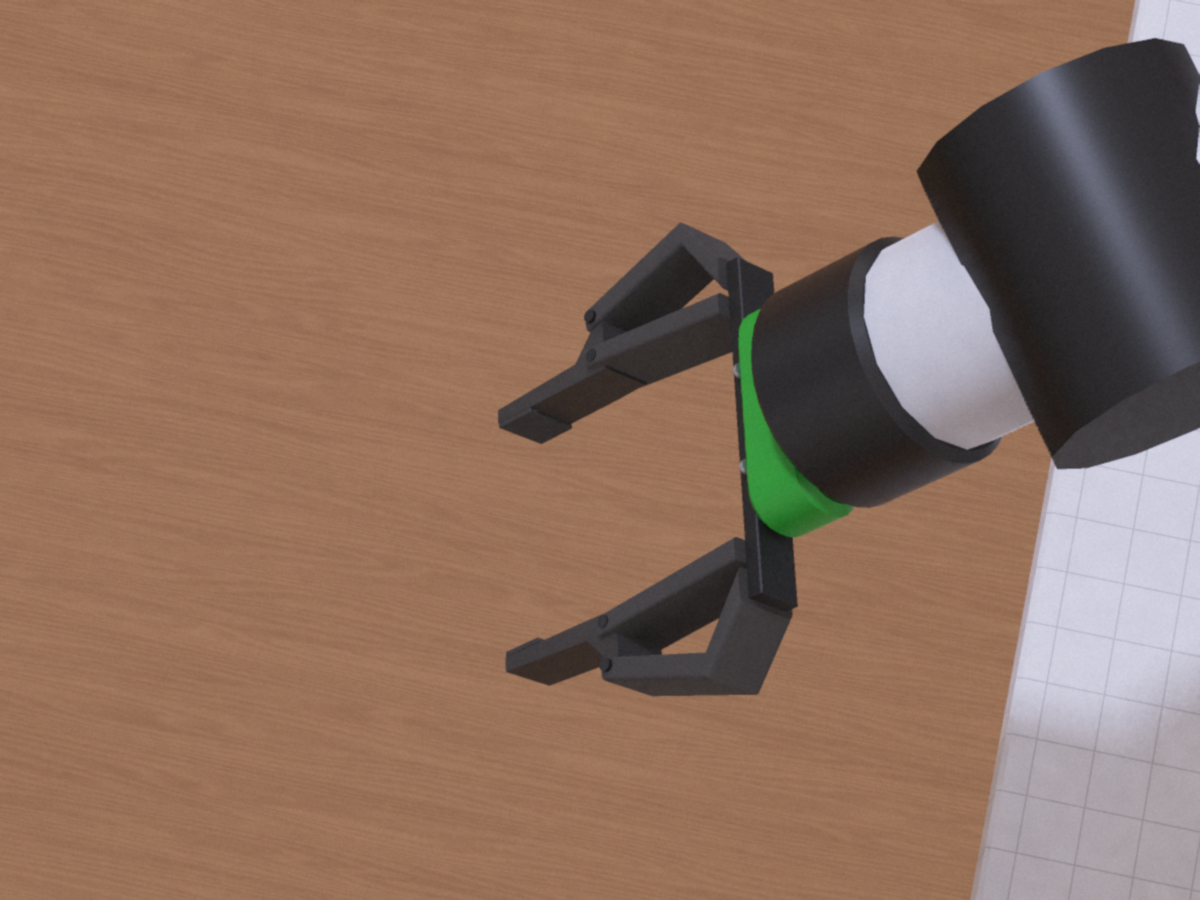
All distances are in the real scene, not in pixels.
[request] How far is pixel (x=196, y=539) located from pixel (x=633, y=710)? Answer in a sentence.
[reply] I get 0.29 m.
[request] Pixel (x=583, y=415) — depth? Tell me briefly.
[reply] 1.12 m.
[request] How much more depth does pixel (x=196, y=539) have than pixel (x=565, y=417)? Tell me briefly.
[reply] Around 0.91 m deeper.
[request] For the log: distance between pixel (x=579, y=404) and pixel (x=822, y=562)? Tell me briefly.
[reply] ~0.92 m
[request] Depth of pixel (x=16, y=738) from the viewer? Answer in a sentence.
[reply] It's about 1.99 m away.
